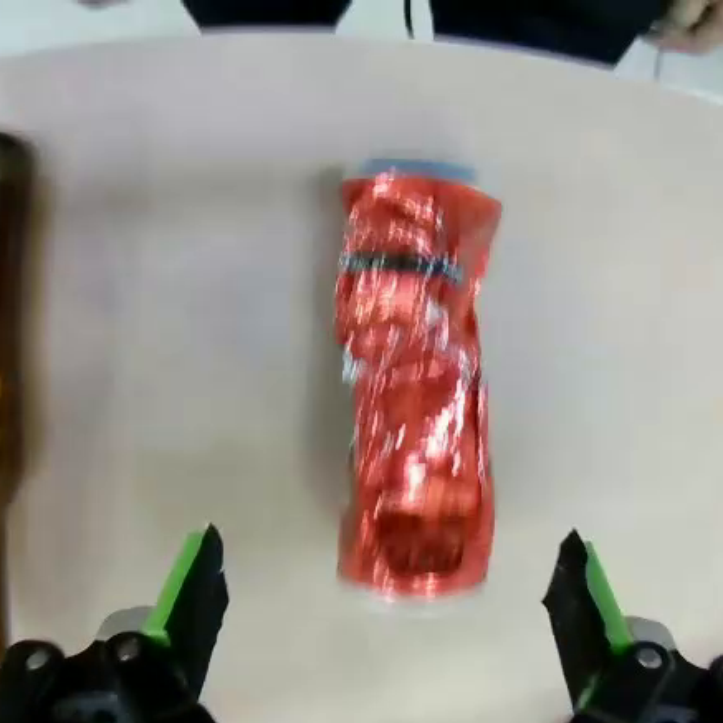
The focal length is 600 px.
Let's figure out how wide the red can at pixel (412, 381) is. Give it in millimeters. Close to 41 millimeters.
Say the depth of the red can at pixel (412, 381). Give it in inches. 6.7 inches from the camera.
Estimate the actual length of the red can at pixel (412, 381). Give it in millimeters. Looks like 122 millimeters.
